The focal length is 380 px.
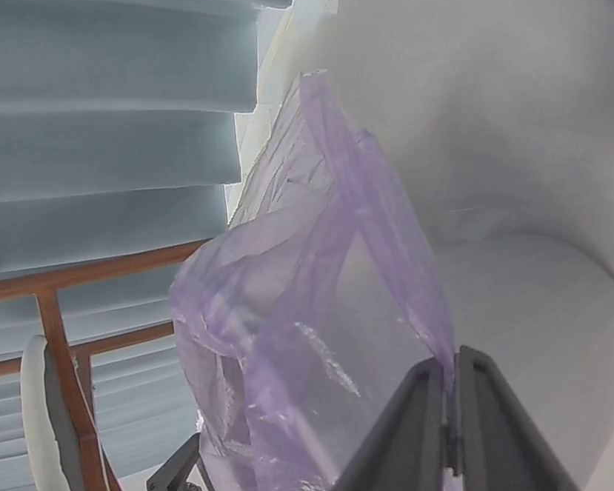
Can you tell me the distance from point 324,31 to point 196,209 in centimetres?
49.2

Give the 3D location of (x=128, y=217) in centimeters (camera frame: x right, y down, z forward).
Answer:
(-36.1, -4.5, 79.2)

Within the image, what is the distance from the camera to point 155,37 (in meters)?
0.523

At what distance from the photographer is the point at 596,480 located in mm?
249

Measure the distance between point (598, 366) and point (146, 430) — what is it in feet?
8.033

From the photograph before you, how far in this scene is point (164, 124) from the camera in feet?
2.191

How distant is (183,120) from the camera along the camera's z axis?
681 millimetres

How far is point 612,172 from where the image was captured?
19.7 centimetres

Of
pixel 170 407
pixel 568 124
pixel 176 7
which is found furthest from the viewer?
pixel 170 407

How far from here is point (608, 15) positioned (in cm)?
16.9

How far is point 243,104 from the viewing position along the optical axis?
0.626 meters

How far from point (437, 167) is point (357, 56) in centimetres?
18.6

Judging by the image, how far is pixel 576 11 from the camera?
0.189 m

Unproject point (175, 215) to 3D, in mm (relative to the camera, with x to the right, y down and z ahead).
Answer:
(-274, -56, 830)

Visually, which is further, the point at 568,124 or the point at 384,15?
the point at 384,15

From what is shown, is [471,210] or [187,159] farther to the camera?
[187,159]

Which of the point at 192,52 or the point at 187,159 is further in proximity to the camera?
the point at 187,159

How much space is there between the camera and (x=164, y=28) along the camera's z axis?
52.3 centimetres

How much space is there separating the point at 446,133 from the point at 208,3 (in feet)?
1.403

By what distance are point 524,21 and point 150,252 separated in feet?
1.891

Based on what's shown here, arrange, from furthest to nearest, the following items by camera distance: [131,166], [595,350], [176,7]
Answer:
[131,166] → [176,7] → [595,350]

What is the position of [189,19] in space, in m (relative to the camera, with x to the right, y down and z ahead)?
(-0.196, -0.319, 0.532)

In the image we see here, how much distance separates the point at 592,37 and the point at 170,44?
1.820ft
